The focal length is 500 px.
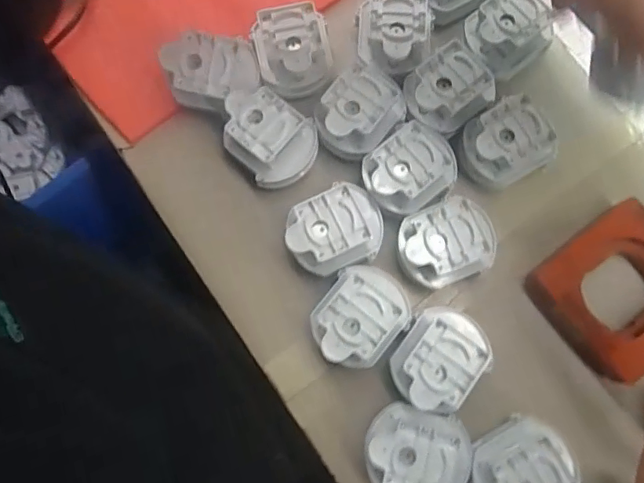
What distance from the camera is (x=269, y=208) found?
41.3 centimetres

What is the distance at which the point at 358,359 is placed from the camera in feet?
1.154

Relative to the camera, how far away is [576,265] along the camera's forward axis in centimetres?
35.6

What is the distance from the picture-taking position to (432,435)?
32.2 cm

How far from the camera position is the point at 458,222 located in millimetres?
347

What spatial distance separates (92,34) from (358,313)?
1.055ft

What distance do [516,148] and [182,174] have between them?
261mm

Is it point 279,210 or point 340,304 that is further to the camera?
point 279,210

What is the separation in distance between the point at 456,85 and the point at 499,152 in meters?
0.059

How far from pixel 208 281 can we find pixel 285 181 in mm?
103

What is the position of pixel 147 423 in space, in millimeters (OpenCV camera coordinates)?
(-86, 90, 250)

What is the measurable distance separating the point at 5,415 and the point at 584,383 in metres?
0.377

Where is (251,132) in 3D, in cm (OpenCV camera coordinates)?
(-5.1, -7.9, 36.6)

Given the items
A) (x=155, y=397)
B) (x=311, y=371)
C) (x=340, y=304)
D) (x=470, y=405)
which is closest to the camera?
(x=155, y=397)

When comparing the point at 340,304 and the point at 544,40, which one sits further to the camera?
the point at 544,40

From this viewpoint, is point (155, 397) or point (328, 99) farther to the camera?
point (328, 99)

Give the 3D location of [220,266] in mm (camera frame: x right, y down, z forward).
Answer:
(-82, 21, 411)

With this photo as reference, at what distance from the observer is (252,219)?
41.4 centimetres

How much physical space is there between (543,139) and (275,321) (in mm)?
241

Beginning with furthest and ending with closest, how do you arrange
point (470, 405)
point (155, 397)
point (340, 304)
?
point (470, 405) → point (340, 304) → point (155, 397)

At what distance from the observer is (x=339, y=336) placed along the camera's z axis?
0.335 meters

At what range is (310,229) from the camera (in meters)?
0.353

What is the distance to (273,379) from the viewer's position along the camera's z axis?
1.232 ft
